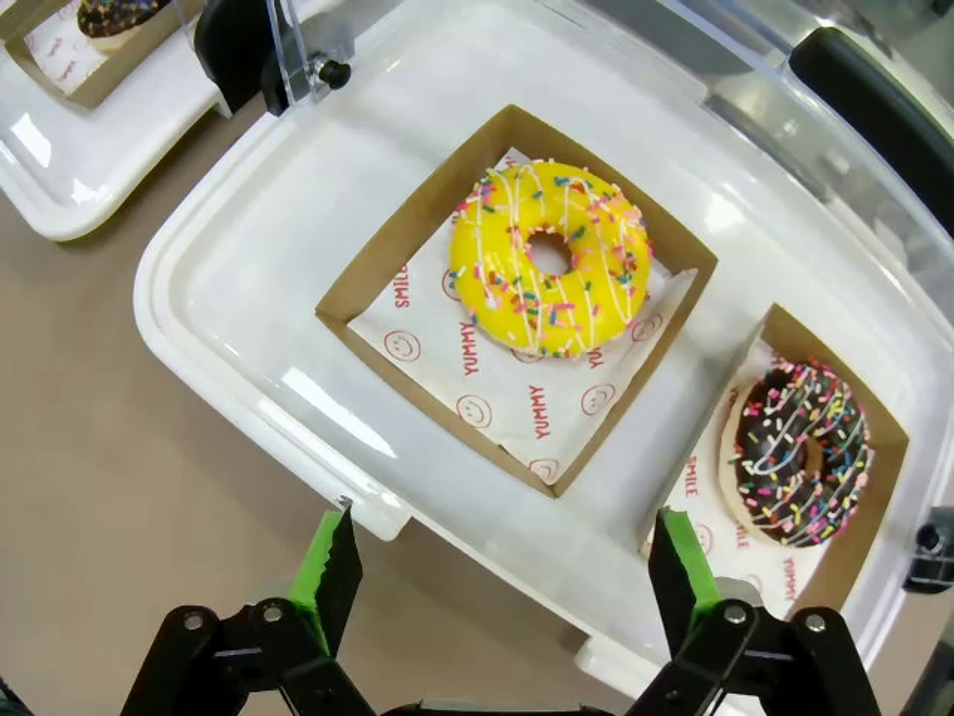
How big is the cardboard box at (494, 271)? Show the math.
Actual size ~ 13.2 cm
Edge pixels: (406, 201), (641, 387)
Apparent size = sqrt((641 - 406)**2 + (387 - 201)**2) = 300 px
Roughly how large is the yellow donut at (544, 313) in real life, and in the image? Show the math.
Actual size ~ 8.9 cm
Edge pixels: (450, 250), (648, 267)
Apparent size = sqrt((648 - 450)**2 + (267 - 250)**2) = 199 px
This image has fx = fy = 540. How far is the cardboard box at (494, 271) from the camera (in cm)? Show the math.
Distance = focal length * actual size / apparent size = 540 * 13.2 / 300 = 23.8 cm
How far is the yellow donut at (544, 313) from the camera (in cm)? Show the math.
Distance = focal length * actual size / apparent size = 540 * 8.9 / 199 = 24.2 cm
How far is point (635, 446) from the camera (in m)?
0.247
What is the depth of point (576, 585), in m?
0.230
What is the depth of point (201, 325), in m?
0.231
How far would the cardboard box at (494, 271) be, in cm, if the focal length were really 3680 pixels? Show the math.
Distance = focal length * actual size / apparent size = 3680 * 13.2 / 300 = 161.9 cm
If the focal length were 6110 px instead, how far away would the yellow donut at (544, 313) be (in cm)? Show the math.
Distance = focal length * actual size / apparent size = 6110 * 8.9 / 199 = 273.3 cm
